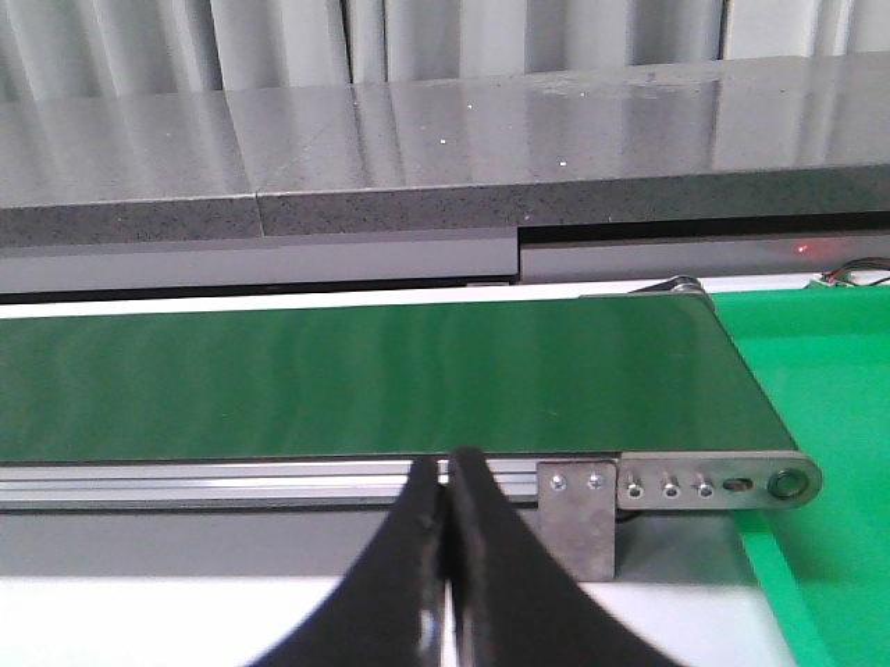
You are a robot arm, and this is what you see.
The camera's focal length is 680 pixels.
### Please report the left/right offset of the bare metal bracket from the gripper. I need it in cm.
5.5 cm to the right

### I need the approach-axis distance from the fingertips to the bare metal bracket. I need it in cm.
15.4 cm

